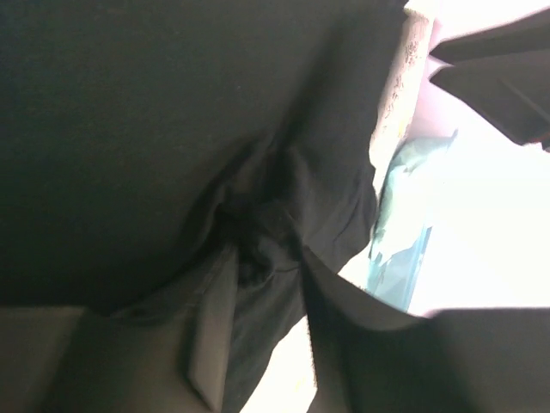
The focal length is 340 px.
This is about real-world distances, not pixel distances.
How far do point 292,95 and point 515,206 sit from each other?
65.4 cm

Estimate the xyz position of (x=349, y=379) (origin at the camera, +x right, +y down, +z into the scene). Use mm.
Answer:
(15, 31, 61)

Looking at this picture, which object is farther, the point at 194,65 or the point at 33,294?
the point at 194,65

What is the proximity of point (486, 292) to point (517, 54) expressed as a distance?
0.686 metres

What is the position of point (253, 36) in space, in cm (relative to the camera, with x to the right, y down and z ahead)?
(-0.6, -7.2, 13.9)

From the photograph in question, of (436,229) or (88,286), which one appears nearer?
(88,286)

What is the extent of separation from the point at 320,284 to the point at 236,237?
0.207ft

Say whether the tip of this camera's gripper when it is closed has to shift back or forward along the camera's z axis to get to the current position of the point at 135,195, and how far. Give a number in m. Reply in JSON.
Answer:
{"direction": "back", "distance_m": 0.040}

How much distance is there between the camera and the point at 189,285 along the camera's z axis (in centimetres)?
9.4

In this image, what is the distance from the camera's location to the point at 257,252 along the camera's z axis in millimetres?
153

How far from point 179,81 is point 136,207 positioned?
1.76 inches

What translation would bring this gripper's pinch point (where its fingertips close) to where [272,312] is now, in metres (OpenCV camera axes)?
(0.004, 0.046, 0.059)

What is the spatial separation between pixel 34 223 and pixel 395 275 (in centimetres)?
77.8

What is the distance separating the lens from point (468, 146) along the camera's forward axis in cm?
63.4

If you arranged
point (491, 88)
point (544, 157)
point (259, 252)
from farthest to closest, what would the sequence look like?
point (544, 157)
point (491, 88)
point (259, 252)

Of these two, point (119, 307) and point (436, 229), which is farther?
point (436, 229)

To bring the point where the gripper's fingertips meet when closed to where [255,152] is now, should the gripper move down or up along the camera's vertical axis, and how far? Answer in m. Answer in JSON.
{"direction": "up", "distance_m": 0.045}

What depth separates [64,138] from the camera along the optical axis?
0.281 ft

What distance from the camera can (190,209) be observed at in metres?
0.134

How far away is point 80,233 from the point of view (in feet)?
0.316

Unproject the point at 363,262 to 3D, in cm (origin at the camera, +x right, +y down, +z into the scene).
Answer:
(15.4, 8.6, 54.7)

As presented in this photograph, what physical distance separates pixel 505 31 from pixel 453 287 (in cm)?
70.5

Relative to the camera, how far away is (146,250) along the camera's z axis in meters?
0.120

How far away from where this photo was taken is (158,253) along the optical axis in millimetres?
126

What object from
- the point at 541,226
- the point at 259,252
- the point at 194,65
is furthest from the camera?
the point at 541,226

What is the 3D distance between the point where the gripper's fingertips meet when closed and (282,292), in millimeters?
67

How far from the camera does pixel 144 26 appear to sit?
9.6 centimetres
